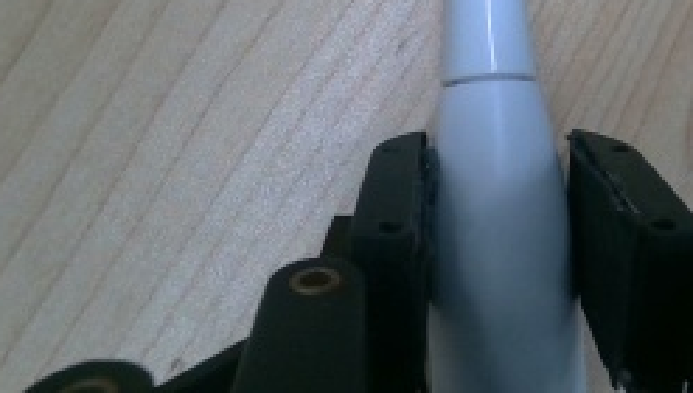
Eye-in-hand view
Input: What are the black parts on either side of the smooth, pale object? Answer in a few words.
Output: The gripper's jaws
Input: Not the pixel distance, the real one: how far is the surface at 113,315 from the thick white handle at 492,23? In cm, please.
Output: approx. 8.5cm
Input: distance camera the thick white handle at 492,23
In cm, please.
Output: approx. 8.7cm
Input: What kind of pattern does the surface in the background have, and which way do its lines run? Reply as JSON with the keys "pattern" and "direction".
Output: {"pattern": "wood grain", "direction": "diagonal"}
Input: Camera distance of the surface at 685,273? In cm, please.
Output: approx. 6.7cm
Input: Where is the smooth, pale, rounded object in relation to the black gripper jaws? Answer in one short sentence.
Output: The pale object is between the two black gripper jaws.
